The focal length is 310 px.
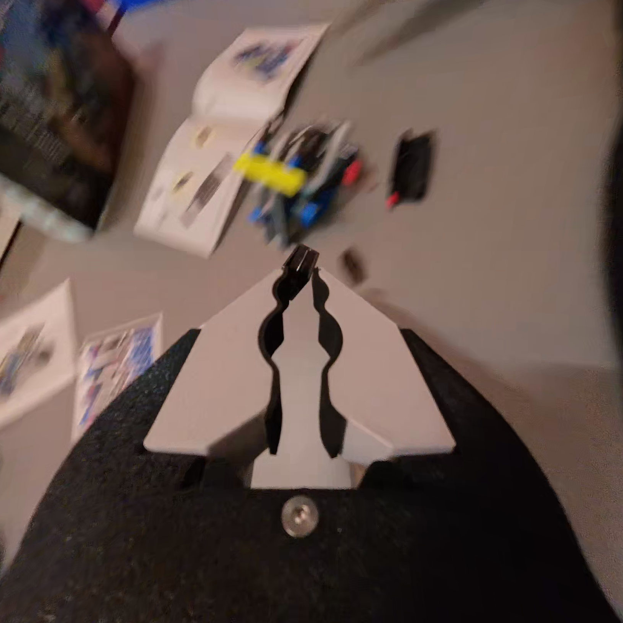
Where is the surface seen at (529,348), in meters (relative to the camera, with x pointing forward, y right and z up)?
(0.185, 0.127, -0.021)

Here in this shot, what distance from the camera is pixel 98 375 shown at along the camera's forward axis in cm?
26.5

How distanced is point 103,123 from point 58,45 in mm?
68

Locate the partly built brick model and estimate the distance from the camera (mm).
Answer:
(293,178), 191 mm

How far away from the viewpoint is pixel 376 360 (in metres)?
0.09

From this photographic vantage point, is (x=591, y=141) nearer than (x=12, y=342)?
Yes

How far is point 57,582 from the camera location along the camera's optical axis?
44mm

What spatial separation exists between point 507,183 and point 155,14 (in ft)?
1.75

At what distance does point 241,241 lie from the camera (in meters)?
0.27

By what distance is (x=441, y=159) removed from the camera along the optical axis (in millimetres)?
236

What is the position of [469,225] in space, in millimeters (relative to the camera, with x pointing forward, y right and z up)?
(216, 109, 60)

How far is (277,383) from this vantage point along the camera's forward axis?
7.9 cm

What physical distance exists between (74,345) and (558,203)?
1.321 ft

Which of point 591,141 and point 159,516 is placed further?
point 591,141

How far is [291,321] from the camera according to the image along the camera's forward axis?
231 millimetres

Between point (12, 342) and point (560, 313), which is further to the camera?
point (12, 342)

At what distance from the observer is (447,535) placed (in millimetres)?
49

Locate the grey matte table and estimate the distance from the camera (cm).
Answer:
(492, 294), 19.9 cm

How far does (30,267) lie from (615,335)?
511 mm
